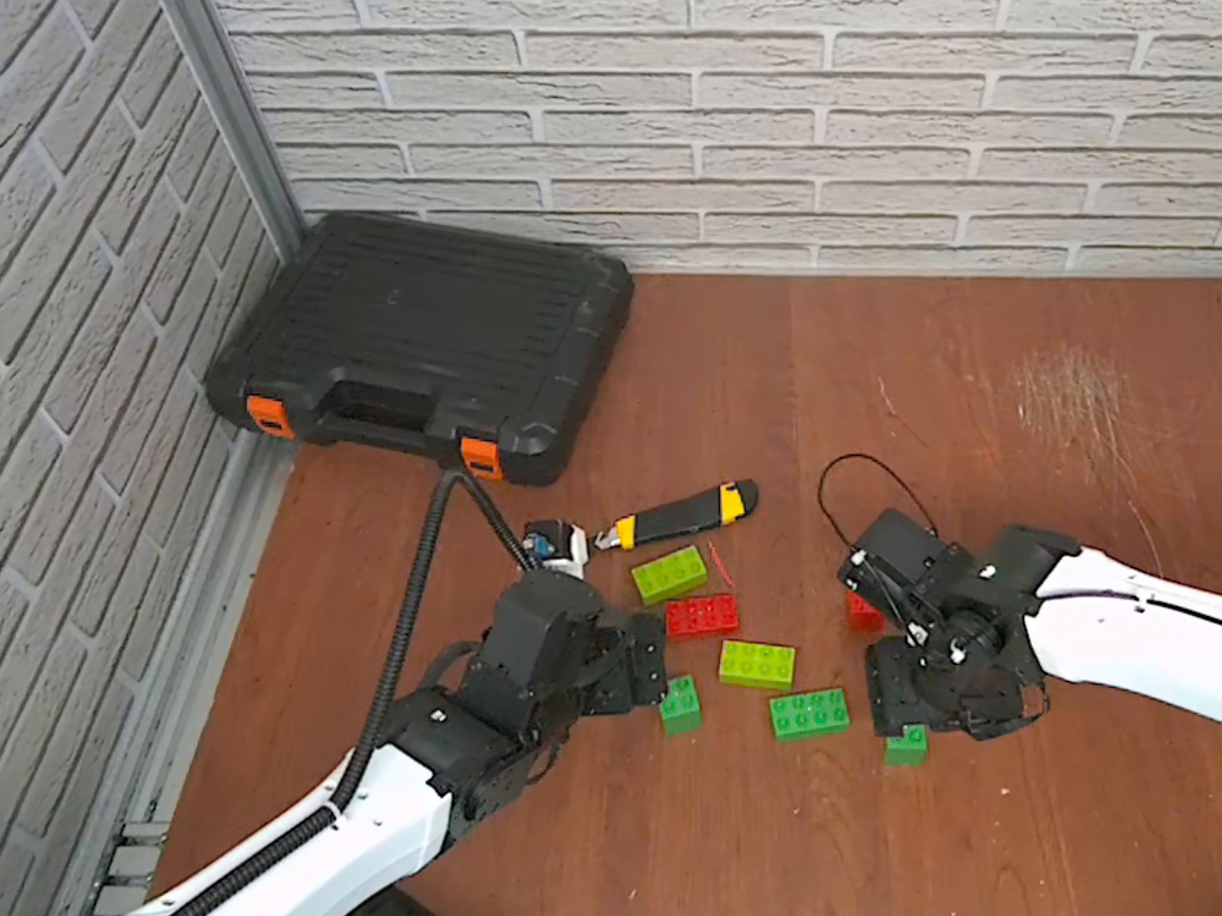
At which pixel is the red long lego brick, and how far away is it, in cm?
(684, 618), 94.0 cm
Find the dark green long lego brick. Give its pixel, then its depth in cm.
(805, 717), 88.6 cm
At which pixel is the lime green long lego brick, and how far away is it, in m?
(668, 576), 0.969 m
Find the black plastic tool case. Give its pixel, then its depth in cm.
(492, 354), 105.7 cm
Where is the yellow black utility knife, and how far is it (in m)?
(727, 502), 1.023 m
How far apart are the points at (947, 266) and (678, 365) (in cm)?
35.6
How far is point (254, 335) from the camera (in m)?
1.068
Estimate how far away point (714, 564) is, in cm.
98.7
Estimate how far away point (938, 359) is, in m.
1.158
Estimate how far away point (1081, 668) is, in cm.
58.2
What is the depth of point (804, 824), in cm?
84.7
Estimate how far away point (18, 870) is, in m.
0.793
